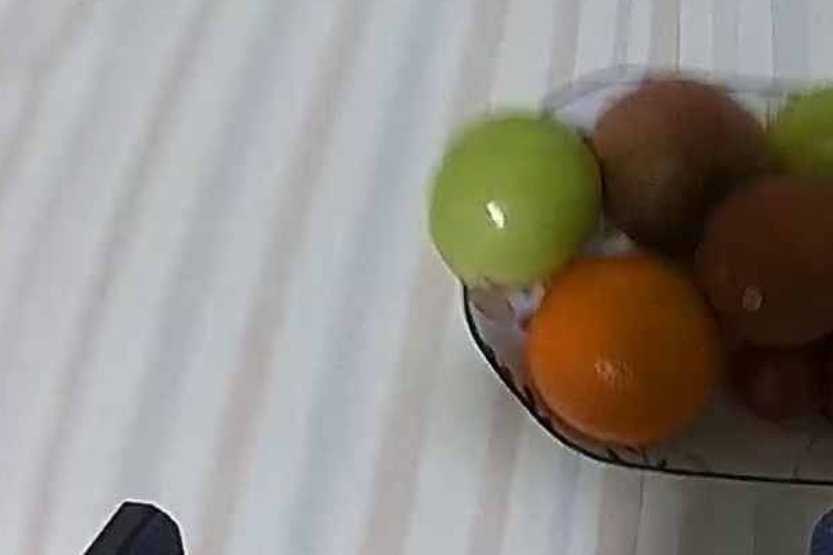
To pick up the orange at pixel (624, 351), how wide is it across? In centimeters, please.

6.0

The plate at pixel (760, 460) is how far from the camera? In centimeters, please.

27.8

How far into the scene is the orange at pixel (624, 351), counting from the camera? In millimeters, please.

246

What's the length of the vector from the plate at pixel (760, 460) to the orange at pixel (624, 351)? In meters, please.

0.075

